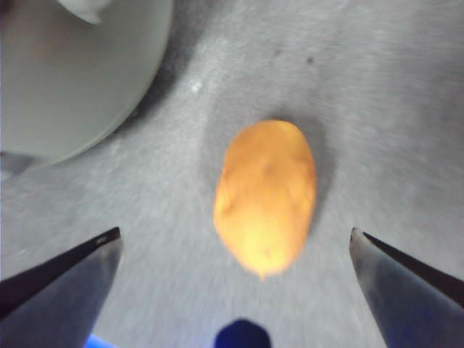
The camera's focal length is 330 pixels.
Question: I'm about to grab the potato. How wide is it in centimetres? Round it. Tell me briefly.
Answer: About 6 centimeters, judging by the image.

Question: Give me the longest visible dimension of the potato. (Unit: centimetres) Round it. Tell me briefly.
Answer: About 9 centimeters, I think.

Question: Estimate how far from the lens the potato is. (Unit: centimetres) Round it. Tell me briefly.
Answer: About 18 centimeters from the camera.

